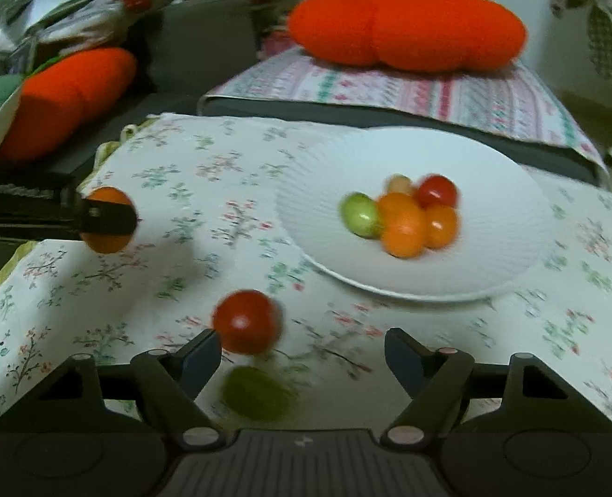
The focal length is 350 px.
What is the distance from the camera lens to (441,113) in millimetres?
358

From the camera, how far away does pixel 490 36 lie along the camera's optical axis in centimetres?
32.1

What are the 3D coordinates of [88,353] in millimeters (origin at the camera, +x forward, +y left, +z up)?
(207, 156, -75)

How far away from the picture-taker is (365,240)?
0.253 metres

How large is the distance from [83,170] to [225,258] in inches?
11.15

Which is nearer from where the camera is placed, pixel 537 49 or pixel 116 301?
pixel 116 301

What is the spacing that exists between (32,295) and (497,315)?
1.267ft

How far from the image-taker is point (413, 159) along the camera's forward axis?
309mm

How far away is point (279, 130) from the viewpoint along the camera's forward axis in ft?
1.317

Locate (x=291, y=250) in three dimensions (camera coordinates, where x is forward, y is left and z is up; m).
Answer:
(0.266, 0.011, -0.001)

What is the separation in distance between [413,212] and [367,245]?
0.043m

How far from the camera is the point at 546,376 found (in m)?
0.069

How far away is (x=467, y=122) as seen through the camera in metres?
0.347

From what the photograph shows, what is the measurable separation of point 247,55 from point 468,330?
2.055 ft

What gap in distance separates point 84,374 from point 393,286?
0.528 ft

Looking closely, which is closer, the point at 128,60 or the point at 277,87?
the point at 277,87

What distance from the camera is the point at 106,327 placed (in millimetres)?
223

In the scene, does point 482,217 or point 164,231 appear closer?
point 482,217

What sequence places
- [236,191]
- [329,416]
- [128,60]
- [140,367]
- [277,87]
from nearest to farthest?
1. [140,367]
2. [329,416]
3. [236,191]
4. [277,87]
5. [128,60]

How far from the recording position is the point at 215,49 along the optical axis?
0.531 m

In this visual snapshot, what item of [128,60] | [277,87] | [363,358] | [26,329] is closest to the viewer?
[363,358]

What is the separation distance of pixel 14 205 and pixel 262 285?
172 millimetres

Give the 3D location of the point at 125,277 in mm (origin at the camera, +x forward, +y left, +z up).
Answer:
(261, 149, -24)
